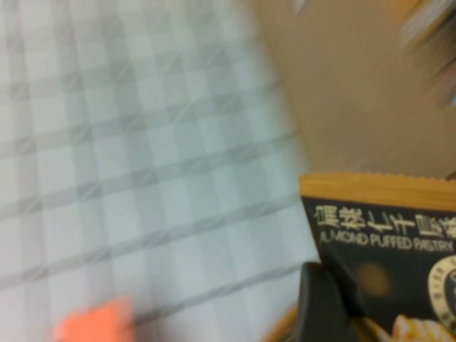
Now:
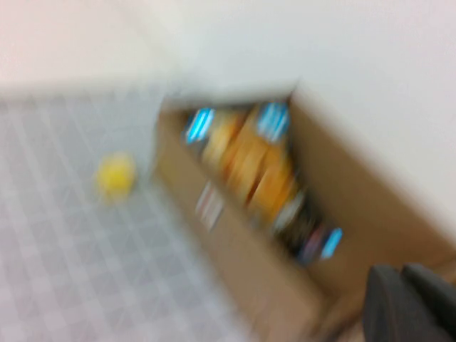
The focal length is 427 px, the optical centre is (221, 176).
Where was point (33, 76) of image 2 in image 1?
out of view
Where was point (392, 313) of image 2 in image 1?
on the gripper
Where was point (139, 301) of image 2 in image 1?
[166, 150]
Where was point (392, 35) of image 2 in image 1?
out of view
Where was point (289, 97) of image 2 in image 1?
out of view
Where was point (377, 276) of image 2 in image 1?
on the gripper
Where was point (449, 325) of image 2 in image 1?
on the gripper
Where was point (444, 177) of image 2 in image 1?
out of view
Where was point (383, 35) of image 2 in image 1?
out of view
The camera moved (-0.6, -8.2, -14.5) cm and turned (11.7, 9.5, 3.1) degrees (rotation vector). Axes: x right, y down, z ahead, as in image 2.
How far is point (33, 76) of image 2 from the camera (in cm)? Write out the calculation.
Match in image 1: out of view, so can't triangulate
Depth ~ 64.2 cm
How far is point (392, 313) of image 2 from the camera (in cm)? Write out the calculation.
Match in image 1: it moves with the camera, so can't triangulate
Depth ~ 9.1 cm
